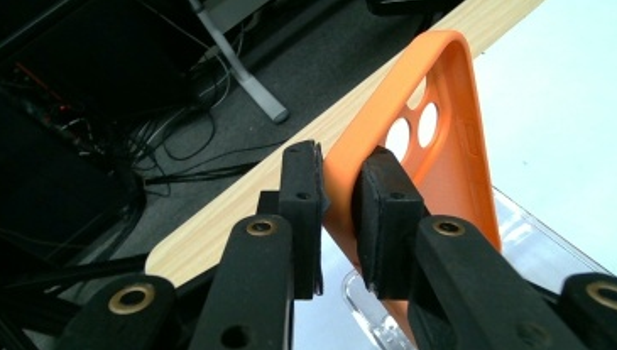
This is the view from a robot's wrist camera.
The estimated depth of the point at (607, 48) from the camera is 300 millimetres.
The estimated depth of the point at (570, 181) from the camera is 252 millimetres.
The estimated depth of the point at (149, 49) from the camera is 1421 millimetres.
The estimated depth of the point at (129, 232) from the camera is 1422 millimetres.
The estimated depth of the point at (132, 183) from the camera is 1463 millimetres.
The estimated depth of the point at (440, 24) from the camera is 433 millimetres.
